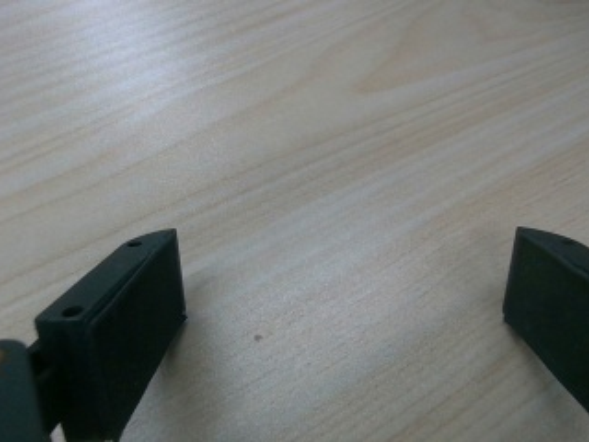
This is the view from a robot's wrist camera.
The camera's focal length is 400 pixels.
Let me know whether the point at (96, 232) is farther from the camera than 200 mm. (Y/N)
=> N
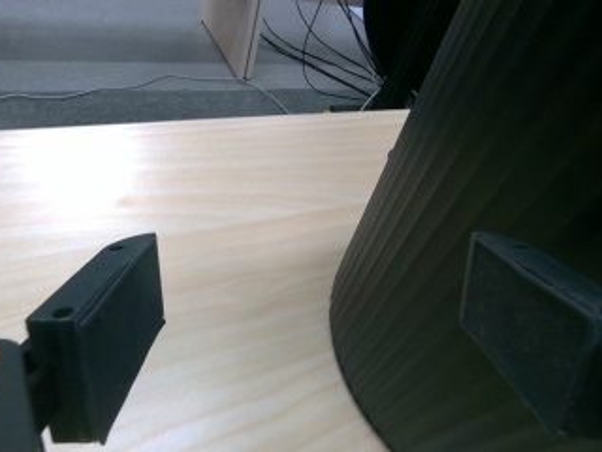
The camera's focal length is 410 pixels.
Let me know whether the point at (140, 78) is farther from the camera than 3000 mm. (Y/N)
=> N
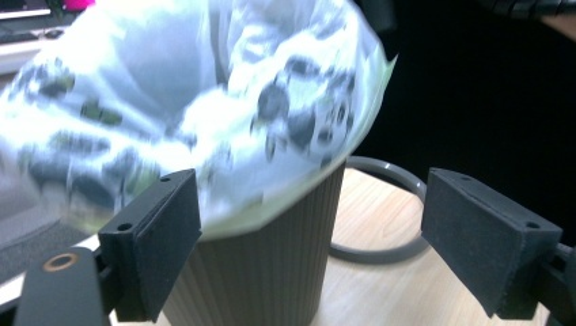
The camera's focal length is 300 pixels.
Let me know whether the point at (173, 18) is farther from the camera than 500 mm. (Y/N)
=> N
